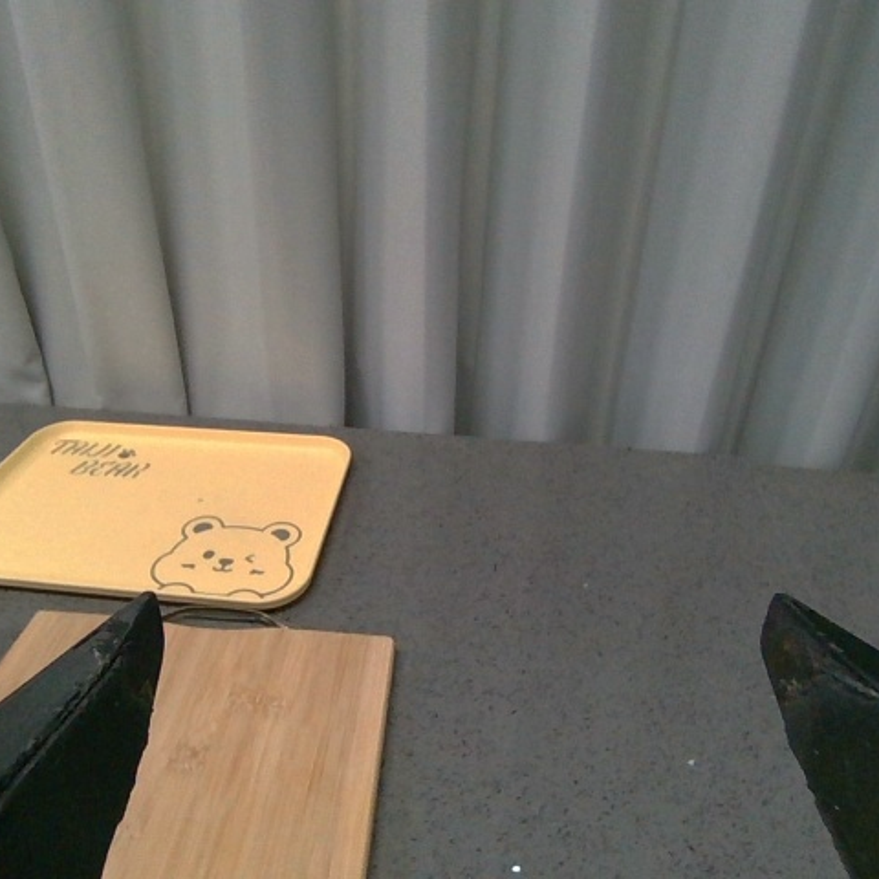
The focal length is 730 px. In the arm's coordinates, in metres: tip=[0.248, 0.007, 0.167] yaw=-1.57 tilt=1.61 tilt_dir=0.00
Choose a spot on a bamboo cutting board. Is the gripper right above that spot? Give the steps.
Bamboo cutting board: pixel (259, 770)
Going straight down, the gripper lands: below the picture
Gap right in the picture ≈ -0.082 m
Gap up in the picture ≈ 0.177 m
Picture right, in the arm's axes = (cos(yaw), sin(yaw)) = (cos(-1.57), sin(-1.57)) = (0.001, -1.000)
Picture up, in the arm's axes = (-sin(yaw), cos(yaw)) = (1.000, 0.001)
Move = gap right × picture right + gap up × picture up = -0.082 × (0.001, -1.000) + 0.177 × (1.000, 0.001) = (0.177, 0.082) m
Goal = tip + move = (0.248, 0.007) + (0.177, 0.082) = (0.425, 0.089) m
Distance to move = √(0.177² + 0.082²) = 0.195 m
Lined up (within 0.02 m)? 0.195 ≥ 0.02, so no
